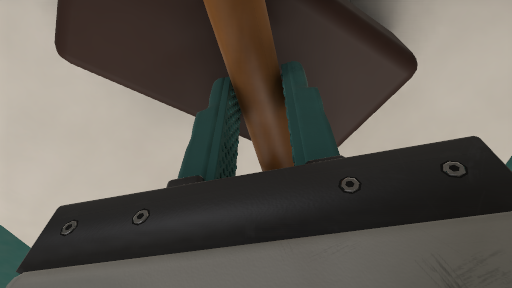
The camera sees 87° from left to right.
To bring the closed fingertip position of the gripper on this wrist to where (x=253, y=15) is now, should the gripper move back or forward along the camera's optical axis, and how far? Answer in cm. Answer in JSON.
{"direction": "back", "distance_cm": 3.8}

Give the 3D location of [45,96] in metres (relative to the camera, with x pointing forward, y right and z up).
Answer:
(0.263, -0.203, 0.046)

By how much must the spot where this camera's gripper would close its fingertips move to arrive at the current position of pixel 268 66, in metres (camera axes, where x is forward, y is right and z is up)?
(-0.024, 0.004, 0.004)

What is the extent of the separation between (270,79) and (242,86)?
0.014 metres

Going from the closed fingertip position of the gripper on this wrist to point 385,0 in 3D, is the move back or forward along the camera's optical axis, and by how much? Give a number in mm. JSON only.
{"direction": "forward", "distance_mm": 56}

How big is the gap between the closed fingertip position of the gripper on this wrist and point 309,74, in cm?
4.8

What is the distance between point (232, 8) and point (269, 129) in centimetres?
6.2

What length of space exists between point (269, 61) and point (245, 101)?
23 mm

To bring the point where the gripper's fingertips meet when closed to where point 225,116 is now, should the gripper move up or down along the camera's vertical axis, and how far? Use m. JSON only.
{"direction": "down", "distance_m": 0.020}

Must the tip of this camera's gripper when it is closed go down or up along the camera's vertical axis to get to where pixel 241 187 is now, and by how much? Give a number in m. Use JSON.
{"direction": "down", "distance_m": 0.042}

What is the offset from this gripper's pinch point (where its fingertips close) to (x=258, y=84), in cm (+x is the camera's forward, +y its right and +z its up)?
(-2.0, -0.1, -0.4)

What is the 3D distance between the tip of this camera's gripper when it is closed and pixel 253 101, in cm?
1.8

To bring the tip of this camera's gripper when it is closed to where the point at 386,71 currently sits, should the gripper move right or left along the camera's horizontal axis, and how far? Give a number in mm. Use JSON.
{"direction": "right", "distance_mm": 84}

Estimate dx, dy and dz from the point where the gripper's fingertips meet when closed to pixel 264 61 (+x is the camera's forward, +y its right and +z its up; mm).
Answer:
(-26, 2, 6)

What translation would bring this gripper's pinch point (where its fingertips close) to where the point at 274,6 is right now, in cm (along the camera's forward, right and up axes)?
(0.4, 0.8, 4.5)

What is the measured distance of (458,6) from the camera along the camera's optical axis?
0.684 ft

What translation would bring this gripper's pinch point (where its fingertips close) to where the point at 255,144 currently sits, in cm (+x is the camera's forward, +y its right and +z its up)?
(1.1, -0.3, -3.2)

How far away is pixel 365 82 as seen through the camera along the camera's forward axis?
7.28 inches

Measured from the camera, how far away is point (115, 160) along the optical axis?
0.321 m

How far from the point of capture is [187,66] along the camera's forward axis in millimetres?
177
